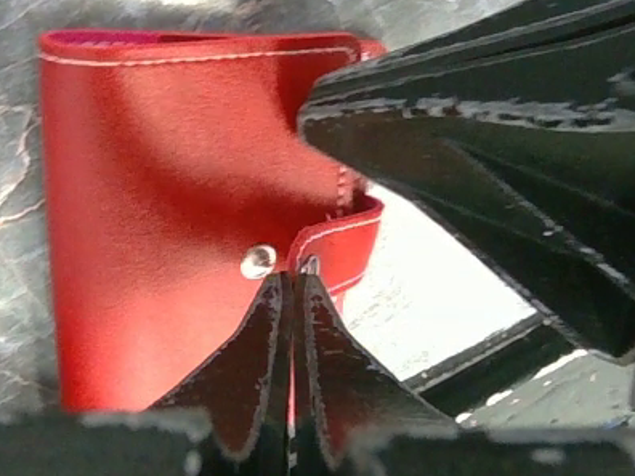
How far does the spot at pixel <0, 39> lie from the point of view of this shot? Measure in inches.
5.2 in or so.
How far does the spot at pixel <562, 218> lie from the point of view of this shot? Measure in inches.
4.7 in or so.
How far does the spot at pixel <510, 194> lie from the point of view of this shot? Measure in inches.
4.8 in or so.
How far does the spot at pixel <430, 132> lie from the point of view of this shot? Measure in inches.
4.9 in or so.
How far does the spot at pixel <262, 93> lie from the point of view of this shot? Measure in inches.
5.8 in or so.
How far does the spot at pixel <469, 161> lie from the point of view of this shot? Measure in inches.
4.9 in or so.
